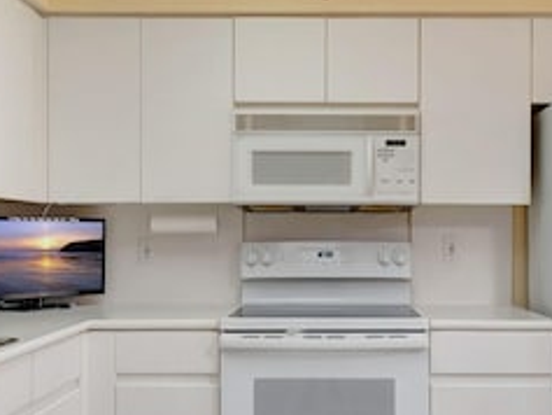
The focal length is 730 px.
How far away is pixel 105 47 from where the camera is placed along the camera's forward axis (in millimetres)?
3096

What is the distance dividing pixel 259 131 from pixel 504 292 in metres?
1.30

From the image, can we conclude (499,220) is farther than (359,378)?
Yes

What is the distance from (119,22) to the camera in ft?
10.1

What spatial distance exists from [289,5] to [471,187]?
1.04 metres

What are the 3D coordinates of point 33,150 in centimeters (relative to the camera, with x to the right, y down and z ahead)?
(-94, -22, 299)

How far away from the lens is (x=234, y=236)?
3.32 metres

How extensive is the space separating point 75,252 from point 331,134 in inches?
47.8

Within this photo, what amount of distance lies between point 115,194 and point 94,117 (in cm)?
33

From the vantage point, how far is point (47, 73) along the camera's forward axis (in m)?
3.11

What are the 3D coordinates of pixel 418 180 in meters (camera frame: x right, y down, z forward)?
(0.58, -0.11, 2.90)

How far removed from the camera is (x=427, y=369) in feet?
8.54

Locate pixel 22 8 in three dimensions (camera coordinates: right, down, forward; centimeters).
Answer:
(-96, -75, 292)

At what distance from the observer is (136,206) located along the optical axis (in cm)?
337

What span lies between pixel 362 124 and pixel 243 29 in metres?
0.62

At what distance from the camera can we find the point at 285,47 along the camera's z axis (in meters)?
3.01

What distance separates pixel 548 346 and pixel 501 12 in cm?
134

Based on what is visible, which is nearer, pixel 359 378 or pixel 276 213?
pixel 359 378

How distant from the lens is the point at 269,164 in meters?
2.95

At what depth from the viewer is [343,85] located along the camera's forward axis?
2996mm
